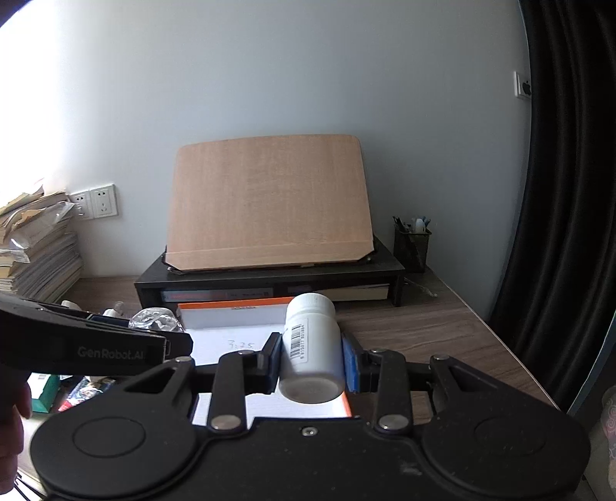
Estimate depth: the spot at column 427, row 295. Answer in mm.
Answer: 548
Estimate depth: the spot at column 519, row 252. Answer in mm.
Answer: 659
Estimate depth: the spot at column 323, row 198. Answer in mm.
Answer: 528
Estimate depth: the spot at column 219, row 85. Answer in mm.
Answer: 516
